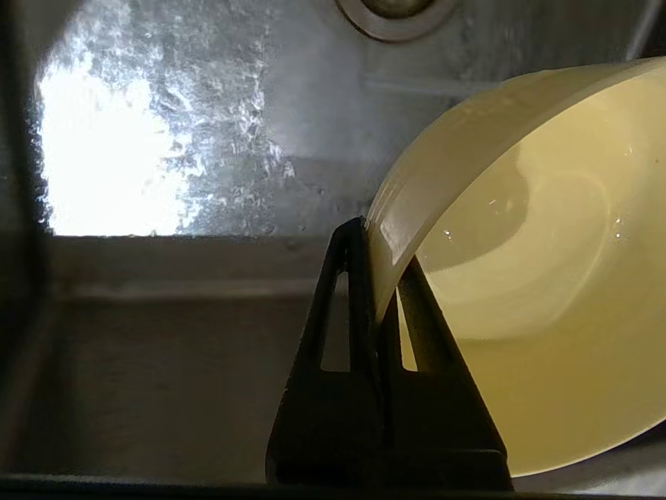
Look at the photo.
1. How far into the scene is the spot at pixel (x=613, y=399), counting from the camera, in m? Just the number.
0.144
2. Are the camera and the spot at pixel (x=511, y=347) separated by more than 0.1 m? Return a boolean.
True
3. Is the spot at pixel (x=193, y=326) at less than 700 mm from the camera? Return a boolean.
True
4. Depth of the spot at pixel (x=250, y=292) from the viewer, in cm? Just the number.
37.8
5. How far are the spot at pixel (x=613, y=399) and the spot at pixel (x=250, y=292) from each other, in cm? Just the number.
28.3
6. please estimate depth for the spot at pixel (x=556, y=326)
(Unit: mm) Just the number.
165
